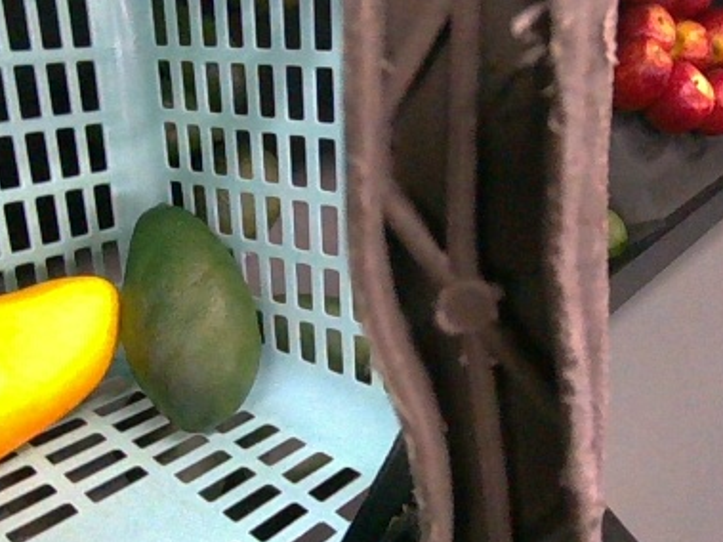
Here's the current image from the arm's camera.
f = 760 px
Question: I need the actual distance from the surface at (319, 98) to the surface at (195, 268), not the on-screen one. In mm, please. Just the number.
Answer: 84

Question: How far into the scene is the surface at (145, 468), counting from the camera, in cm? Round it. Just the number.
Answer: 29

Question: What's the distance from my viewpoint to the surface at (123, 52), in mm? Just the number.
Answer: 327

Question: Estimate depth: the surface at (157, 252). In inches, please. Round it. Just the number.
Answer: 12

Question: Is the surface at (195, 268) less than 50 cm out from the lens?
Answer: yes

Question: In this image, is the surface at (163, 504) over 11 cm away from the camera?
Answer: yes

